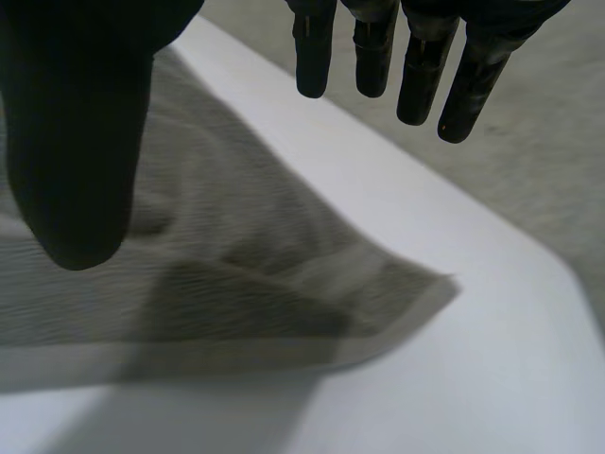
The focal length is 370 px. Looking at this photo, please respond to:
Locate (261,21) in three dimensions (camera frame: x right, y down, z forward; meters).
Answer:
(-0.068, -0.364, 0.665)

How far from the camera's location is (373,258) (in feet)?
1.239

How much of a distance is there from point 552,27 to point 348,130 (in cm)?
31.0

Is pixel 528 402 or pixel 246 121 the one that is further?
pixel 246 121

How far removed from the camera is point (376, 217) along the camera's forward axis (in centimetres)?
44.7

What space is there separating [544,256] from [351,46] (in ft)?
1.532

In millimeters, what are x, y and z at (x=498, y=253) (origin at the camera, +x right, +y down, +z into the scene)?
(280, 42, 521)

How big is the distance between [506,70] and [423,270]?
357mm

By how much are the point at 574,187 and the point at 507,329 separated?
32.3cm

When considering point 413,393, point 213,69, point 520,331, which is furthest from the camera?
point 213,69

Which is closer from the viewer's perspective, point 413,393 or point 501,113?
point 413,393

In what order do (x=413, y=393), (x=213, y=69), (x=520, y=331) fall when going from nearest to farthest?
(x=413, y=393) → (x=520, y=331) → (x=213, y=69)

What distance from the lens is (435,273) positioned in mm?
406

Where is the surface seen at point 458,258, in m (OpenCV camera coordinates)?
(0.195, 0.043, 0.455)

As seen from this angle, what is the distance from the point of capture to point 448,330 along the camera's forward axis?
34.2cm

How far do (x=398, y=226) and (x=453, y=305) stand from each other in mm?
114

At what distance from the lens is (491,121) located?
1.909 ft

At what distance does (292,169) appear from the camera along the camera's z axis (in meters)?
0.439

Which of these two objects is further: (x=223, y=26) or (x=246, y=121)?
(x=223, y=26)

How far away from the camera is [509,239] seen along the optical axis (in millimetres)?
579

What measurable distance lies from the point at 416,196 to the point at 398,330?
0.277m

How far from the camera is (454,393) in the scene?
0.943ft

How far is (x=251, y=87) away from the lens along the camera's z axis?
567 millimetres
